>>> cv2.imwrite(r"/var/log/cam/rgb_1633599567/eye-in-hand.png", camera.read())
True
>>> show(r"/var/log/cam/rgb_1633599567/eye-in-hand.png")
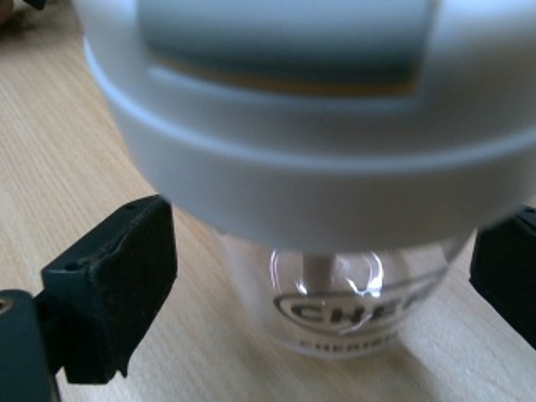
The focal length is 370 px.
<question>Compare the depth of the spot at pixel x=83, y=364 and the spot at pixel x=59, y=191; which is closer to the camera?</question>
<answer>The spot at pixel x=83, y=364</answer>
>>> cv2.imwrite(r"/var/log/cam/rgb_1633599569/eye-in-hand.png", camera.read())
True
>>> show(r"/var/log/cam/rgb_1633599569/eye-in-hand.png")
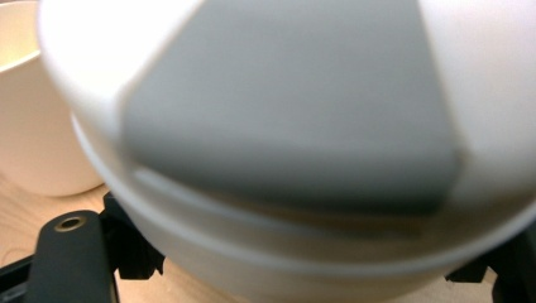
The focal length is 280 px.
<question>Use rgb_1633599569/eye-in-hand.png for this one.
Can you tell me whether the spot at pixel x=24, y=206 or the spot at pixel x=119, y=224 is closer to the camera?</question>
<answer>The spot at pixel x=119, y=224</answer>
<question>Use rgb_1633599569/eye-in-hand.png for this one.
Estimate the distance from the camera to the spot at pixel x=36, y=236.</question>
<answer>16.4 cm</answer>
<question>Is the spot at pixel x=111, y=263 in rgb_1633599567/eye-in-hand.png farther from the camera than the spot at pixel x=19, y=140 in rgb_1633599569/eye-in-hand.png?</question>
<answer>No</answer>
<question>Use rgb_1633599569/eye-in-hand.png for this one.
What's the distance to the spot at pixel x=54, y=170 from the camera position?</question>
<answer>15.8 cm</answer>
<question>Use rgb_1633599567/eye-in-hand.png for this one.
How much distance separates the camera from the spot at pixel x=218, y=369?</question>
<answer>12.3 cm</answer>
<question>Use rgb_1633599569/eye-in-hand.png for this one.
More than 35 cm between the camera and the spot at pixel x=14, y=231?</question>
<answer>No</answer>
